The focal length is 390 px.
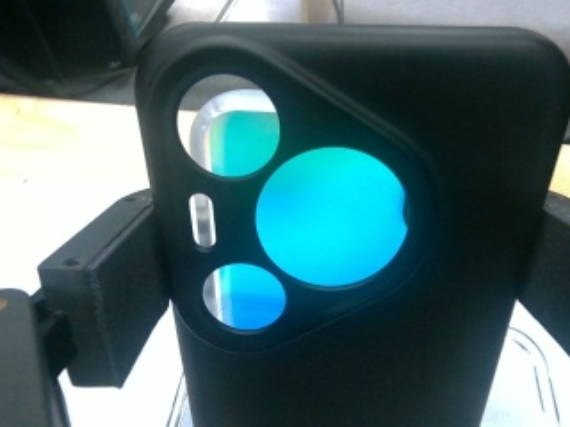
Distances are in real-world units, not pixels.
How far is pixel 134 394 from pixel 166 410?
17 mm

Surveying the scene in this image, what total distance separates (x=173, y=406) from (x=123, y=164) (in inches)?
7.33

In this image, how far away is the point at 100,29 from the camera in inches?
51.57

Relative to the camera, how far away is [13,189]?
10.03 inches

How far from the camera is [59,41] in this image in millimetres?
1307

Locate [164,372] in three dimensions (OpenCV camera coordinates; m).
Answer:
(-0.054, 0.073, 0.180)

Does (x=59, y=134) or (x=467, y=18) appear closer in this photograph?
(x=59, y=134)

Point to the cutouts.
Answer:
(330, 217)

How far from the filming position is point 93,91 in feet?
4.76

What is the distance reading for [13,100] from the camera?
347 millimetres

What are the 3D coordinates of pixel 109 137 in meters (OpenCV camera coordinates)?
(-0.137, -0.059, 0.312)

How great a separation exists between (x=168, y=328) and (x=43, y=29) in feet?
4.61

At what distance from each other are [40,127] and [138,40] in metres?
1.33

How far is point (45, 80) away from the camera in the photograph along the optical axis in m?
1.32

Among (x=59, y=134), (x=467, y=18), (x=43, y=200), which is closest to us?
(x=43, y=200)

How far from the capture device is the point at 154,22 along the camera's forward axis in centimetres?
161.5

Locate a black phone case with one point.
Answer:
[469, 178]

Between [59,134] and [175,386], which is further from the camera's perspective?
[59,134]

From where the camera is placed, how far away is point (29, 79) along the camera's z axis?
1285mm
